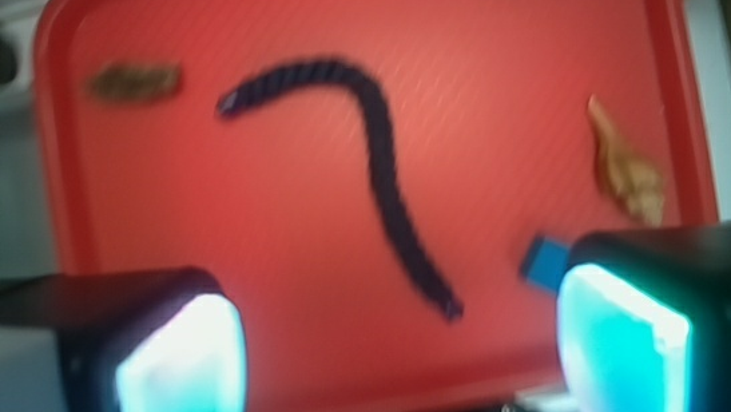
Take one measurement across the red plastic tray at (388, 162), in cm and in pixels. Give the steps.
Physical span ≈ 40.0 cm
Edge pixels: (52, 220), (700, 110)
Span in the image = √((700 − 52)² + (220 − 110)²) = 657 px
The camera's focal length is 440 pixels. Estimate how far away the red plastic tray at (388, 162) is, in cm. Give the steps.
Depth = focal length × physical span / span in the image = 440 × 40.0 / 657 = 26.8 cm
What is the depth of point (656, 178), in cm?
25.7
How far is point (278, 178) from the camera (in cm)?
26.6
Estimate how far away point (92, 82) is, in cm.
25.9
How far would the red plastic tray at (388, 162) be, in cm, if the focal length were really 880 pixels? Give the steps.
Depth = focal length × physical span / span in the image = 880 × 40.0 / 657 = 53.6 cm
